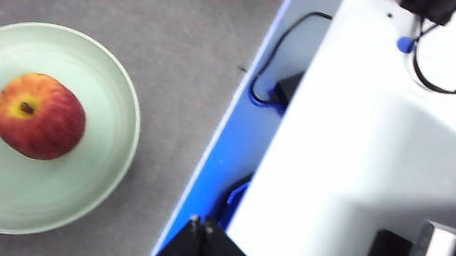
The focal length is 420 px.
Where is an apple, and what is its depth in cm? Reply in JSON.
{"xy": [39, 117], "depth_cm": 33.8}
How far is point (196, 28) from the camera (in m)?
0.45
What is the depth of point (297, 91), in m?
0.44
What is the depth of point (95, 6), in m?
0.44
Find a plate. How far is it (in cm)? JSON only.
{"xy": [0, 190], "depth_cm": 37.8}
